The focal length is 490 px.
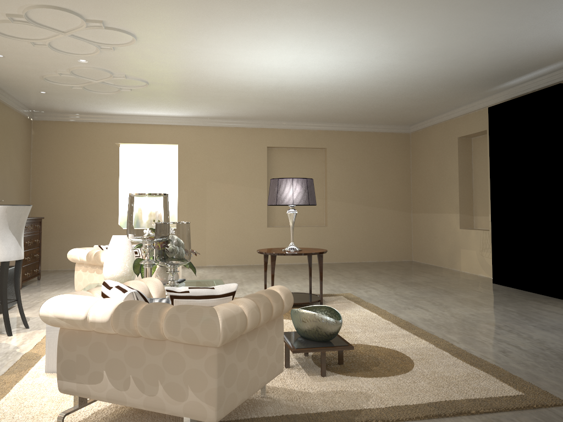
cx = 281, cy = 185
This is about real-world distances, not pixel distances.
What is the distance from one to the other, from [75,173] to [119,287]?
19.7 ft

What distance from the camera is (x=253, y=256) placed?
7932mm

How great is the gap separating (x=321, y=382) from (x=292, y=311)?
0.45m

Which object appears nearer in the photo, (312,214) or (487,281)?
(487,281)

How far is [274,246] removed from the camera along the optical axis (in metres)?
8.01

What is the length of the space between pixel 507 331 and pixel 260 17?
9.78ft

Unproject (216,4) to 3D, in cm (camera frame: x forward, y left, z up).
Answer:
(349, 46, 130)

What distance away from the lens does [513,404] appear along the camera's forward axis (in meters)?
2.20

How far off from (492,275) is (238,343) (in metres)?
4.89

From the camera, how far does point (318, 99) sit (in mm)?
6487

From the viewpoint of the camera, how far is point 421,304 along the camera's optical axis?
4.57m

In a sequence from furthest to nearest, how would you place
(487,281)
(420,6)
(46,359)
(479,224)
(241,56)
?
(479,224), (487,281), (241,56), (420,6), (46,359)

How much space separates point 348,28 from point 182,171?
177 inches

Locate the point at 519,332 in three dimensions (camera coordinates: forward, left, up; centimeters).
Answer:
(352, -172, -107)

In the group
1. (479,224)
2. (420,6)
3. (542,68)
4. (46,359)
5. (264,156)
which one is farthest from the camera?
(264,156)

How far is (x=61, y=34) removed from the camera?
159 inches

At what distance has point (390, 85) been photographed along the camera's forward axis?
5.80 meters

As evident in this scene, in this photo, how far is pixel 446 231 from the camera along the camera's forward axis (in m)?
7.41

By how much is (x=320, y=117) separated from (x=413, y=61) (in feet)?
9.81

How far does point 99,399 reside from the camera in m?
1.88

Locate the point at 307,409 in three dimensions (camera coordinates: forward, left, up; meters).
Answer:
(2.14, -0.11, -0.99)

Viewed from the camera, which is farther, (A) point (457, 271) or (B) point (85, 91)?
(A) point (457, 271)
